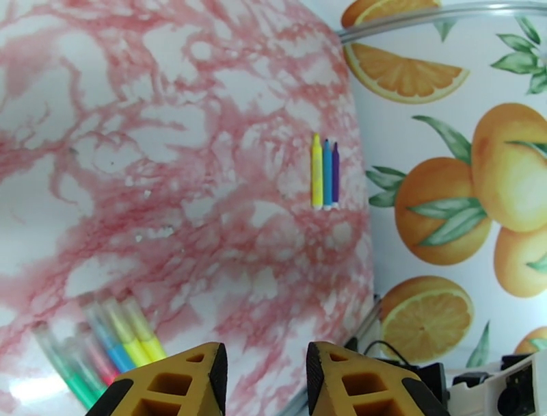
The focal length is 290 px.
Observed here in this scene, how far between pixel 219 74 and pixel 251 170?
0.12m

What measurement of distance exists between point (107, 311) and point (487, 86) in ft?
2.64

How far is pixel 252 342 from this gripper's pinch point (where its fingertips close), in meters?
0.25

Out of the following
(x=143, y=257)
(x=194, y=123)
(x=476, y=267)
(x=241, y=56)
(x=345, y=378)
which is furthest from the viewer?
(x=476, y=267)

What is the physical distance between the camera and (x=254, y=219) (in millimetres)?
330

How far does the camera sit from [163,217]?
236 millimetres

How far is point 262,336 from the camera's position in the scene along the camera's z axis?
32.9 centimetres

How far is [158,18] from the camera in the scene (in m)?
0.23

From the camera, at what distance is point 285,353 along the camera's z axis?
0.36 meters

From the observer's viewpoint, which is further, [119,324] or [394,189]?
[394,189]

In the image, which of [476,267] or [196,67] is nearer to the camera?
[196,67]

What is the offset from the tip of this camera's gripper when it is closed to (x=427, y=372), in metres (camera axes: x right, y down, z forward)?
(0.100, 0.054, 0.051)

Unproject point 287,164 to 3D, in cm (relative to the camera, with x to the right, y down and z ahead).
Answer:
(2.7, -6.4, 39.1)

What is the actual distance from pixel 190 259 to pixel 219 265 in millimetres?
36

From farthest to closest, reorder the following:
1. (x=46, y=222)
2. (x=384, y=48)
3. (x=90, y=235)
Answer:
(x=384, y=48) > (x=90, y=235) > (x=46, y=222)

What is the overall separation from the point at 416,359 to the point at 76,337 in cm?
83.6

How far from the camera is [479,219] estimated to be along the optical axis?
0.55 metres

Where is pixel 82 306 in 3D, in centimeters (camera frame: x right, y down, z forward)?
(-13.4, 6.8, 16.9)

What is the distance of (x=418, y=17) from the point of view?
524 millimetres

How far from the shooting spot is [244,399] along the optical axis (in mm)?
294

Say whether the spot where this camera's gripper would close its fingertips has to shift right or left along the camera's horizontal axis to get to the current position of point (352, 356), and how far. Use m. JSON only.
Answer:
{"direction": "right", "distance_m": 0.023}

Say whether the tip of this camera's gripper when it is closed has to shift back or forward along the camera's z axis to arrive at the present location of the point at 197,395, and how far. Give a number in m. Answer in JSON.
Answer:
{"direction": "back", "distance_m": 0.032}

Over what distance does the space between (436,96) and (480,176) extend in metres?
0.22

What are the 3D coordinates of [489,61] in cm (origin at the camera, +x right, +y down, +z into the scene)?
(54.2, -36.5, 45.7)

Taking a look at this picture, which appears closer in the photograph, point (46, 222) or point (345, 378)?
point (345, 378)

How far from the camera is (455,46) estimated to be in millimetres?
506

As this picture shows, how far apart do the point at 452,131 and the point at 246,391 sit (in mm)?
674
